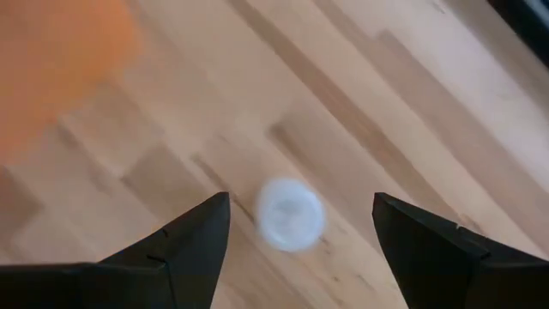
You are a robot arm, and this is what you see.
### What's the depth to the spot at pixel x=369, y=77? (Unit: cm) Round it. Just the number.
19

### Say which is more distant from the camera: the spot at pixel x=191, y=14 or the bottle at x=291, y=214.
spot at pixel x=191, y=14

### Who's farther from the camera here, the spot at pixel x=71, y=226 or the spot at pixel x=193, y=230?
spot at pixel x=71, y=226

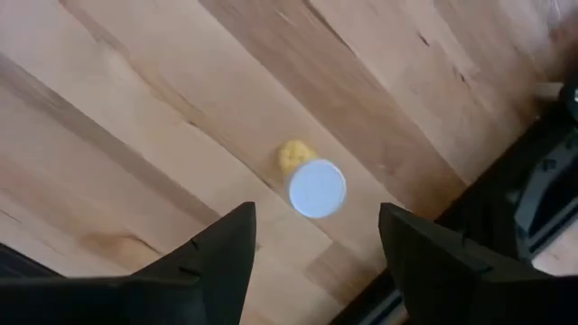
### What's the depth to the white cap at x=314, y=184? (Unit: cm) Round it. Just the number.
13

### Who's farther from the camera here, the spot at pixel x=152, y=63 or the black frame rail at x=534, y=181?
black frame rail at x=534, y=181

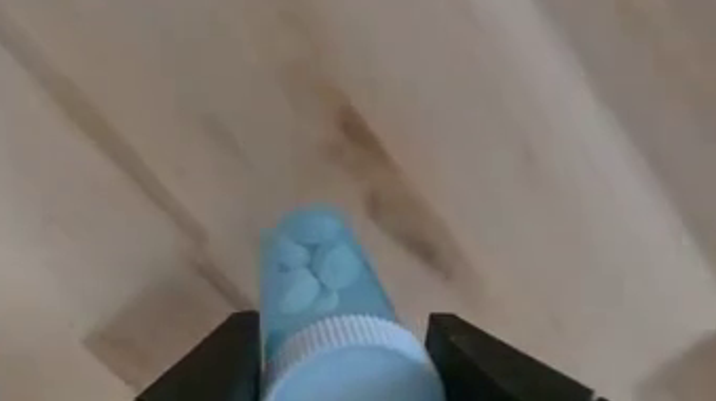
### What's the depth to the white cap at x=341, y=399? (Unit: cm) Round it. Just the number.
9

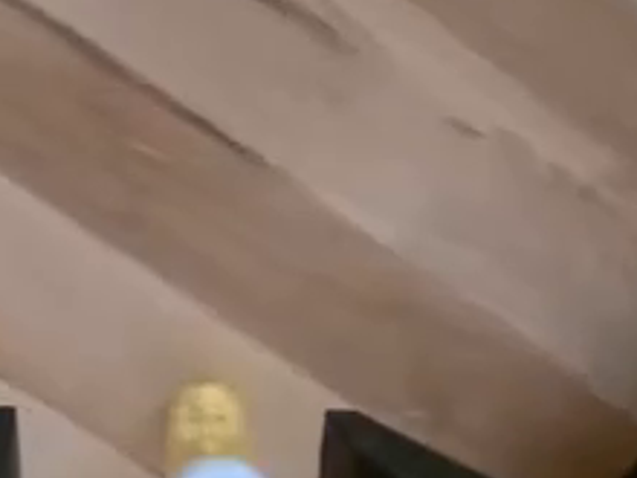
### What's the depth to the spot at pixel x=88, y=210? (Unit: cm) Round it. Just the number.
26

